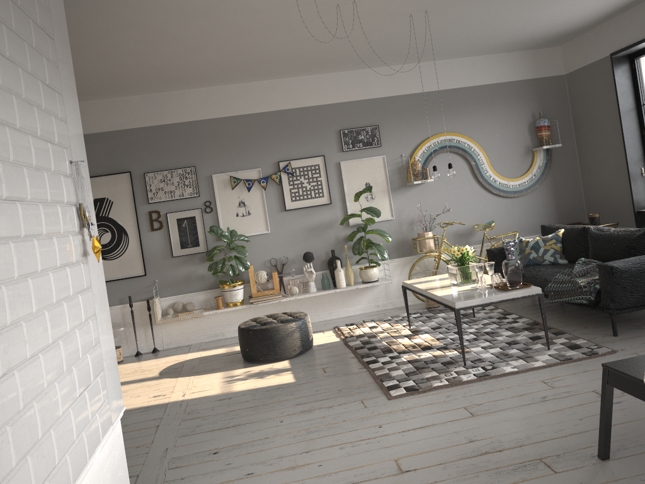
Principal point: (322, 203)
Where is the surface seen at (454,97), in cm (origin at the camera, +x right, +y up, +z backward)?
(169, 136, -714)

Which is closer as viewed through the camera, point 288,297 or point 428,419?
point 428,419

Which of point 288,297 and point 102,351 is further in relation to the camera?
point 288,297

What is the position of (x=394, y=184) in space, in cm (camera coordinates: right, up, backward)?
(91, 25, -700)

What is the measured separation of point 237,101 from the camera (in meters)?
6.75

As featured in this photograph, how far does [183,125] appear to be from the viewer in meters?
6.65

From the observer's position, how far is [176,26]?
4504 mm

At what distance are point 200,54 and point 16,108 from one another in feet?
12.1

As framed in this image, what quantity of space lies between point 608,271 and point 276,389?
282 centimetres

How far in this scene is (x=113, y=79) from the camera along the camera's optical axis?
5.76 m

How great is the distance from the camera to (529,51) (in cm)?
729

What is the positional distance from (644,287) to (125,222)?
5311 millimetres

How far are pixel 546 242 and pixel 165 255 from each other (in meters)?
4.31

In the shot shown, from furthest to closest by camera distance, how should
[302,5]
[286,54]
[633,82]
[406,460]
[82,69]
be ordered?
[633,82] → [286,54] → [82,69] → [302,5] → [406,460]

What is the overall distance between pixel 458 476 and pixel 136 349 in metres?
4.74

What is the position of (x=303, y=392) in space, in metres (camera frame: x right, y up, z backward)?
(-0.14, -1.44, -4.26)

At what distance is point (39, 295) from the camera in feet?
5.92

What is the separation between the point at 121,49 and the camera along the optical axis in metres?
4.86

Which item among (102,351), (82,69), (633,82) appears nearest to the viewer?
(102,351)

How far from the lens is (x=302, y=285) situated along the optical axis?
6690 mm

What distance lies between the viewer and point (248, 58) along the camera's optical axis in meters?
5.74

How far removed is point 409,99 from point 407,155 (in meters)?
0.71

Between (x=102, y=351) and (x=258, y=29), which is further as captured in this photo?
(x=258, y=29)
